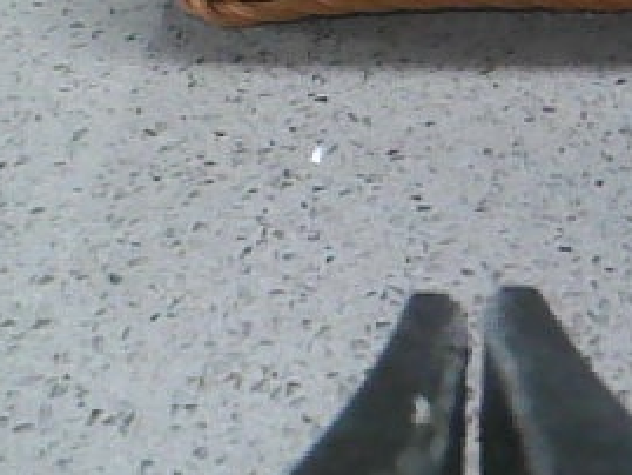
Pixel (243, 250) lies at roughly 20.2 cm from the camera.
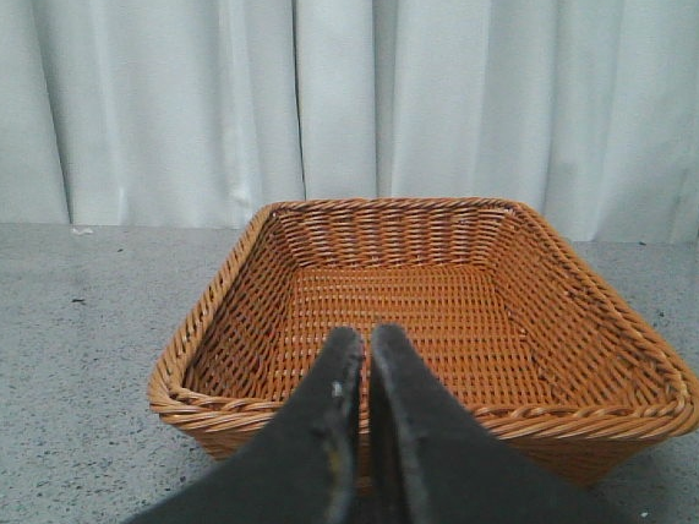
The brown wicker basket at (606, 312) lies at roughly 34.0 cm from the camera.
